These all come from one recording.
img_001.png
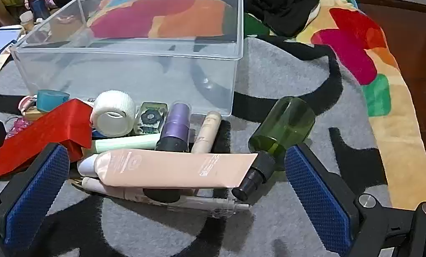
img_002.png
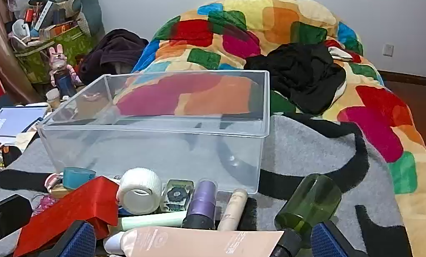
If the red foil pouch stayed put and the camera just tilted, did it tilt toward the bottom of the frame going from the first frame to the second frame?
no
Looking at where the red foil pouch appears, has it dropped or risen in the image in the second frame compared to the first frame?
dropped
